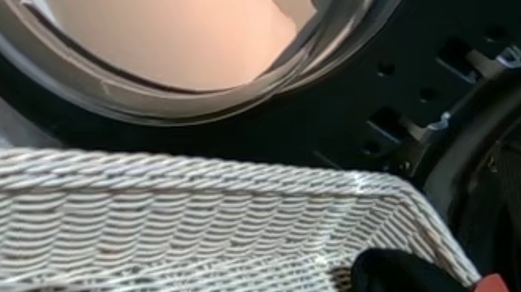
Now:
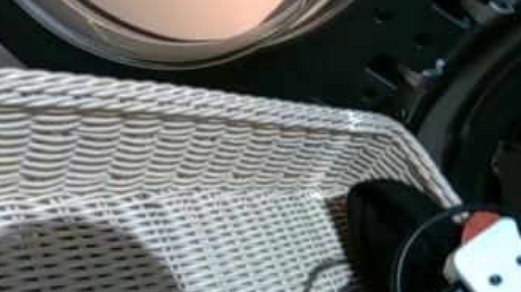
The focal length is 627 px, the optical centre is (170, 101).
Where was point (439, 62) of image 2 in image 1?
[445, 115]
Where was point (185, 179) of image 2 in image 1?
[179, 250]
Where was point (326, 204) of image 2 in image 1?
[330, 269]
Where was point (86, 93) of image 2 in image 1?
[71, 171]
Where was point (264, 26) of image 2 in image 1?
[265, 77]
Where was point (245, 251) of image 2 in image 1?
out of view
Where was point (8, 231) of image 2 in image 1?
out of view
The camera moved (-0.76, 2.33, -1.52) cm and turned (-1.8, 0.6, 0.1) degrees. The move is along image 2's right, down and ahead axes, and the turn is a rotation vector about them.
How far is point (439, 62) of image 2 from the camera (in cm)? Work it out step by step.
Match in image 1: (445, 115)
Lens distortion: small
Corrected for the turn = (445, 115) rotated by (1.8, -0.6, -0.1) degrees = (437, 95)
Shift in y = 95 - 62 = 33 px
Pixels from centre = 95 - 101 = -6 px
Depth = (focal length × move down - pixels from centre × move ahead) / shift = (627 × 2.33 - (-6) × (-1.52)) / 33 = (1460.91 - 9.12) / 33 = 1451.79 / 33 = 44.0 cm
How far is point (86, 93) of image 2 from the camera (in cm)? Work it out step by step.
Match in image 1: (71, 171)
Lens distortion: small
Corrected for the turn = (71, 171) rotated by (1.8, -0.6, -0.1) degrees = (65, 151)
Shift in y = 151 - 93 = 58 px
Pixels from centre = 151 - 101 = 50 px
Depth = (focal length × move down - pixels from centre × move ahead) / shift = (627 × 2.33 - 50 × (-1.52)) / 58 = (1460.91 - (-76)) / 58 = 1536.91 / 58 = 26.5 cm
